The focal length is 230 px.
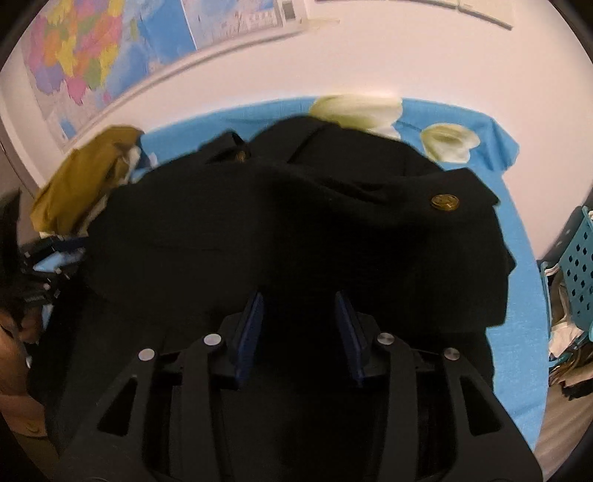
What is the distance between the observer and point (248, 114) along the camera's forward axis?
29.1 centimetres

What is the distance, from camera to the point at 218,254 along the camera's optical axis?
14.0 centimetres

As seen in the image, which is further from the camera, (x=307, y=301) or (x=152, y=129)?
(x=152, y=129)

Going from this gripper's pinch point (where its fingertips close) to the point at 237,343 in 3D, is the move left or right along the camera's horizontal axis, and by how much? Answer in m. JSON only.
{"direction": "left", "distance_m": 0.024}

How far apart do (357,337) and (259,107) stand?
315mm

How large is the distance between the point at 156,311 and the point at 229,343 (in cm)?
10.0

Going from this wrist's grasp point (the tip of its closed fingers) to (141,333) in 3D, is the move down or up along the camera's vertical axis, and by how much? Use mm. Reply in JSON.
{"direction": "down", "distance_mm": 34}

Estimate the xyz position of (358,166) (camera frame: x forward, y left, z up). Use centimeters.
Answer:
(17.2, -4.8, 5.9)

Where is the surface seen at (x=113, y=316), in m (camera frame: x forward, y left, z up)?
(0.142, 0.161, -0.066)

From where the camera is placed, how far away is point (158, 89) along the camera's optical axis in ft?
0.907

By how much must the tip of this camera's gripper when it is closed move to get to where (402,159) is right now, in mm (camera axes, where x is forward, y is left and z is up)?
(39, -86, 104)

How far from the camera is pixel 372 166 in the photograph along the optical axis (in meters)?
0.170

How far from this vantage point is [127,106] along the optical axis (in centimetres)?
30.6

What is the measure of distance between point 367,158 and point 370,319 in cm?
13.3

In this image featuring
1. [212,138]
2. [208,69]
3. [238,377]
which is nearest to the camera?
[238,377]

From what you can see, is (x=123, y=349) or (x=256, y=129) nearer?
(x=123, y=349)

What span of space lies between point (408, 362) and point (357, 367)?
0.018 meters

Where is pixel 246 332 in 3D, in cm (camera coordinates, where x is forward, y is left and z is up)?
(8.5, 2.1, -3.7)

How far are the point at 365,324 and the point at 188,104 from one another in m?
0.400

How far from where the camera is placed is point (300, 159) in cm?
18.2

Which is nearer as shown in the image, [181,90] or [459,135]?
[459,135]

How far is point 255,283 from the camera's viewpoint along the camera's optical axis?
0.126m

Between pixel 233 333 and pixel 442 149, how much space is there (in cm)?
31.3

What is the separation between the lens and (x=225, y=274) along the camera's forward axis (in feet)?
0.440

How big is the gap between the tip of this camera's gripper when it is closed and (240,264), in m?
0.042

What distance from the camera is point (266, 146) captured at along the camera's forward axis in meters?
0.198

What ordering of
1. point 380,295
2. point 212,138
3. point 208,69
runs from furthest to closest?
point 212,138, point 208,69, point 380,295
